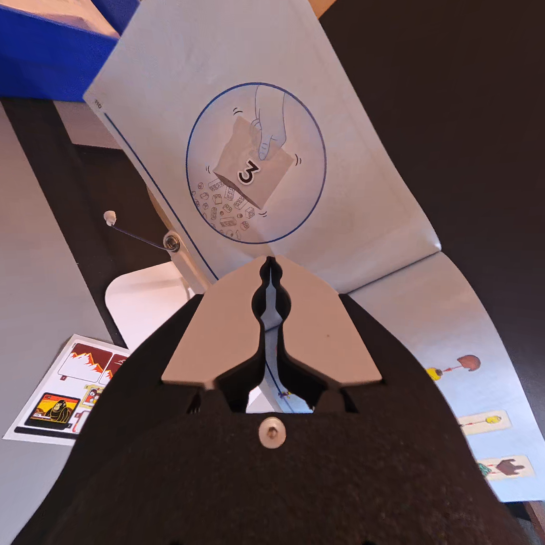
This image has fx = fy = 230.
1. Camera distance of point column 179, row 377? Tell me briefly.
0.06 metres, roughly.
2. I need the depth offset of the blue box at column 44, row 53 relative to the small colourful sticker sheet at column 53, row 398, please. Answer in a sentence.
The blue box at column 44, row 53 is 0.03 metres farther back.
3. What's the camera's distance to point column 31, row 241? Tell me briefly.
Approximately 0.23 metres.
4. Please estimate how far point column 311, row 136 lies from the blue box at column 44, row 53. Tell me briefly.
Around 0.32 metres.
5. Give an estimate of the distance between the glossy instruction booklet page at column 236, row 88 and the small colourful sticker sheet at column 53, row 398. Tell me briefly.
0.28 metres or so.
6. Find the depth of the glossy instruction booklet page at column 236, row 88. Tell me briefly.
Somewhere near 0.13 metres.
